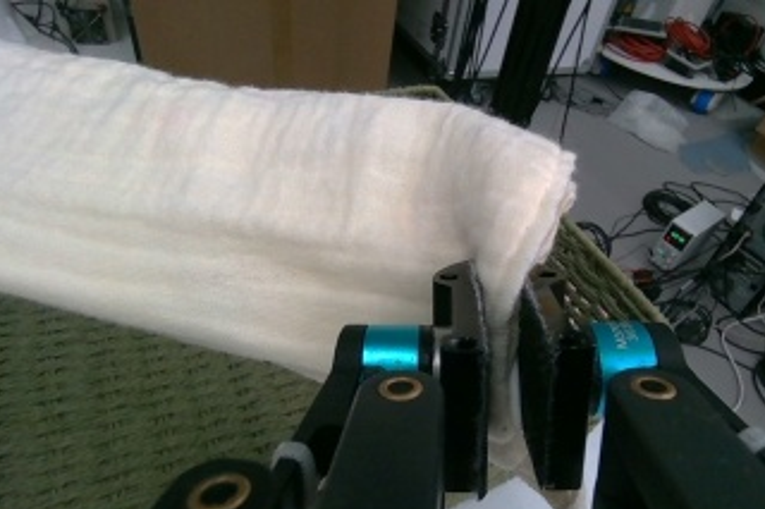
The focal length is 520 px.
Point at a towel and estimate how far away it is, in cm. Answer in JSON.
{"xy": [237, 221], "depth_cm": 15.0}
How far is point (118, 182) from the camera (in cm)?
15.2
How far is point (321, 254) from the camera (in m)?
0.149
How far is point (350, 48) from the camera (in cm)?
158.8
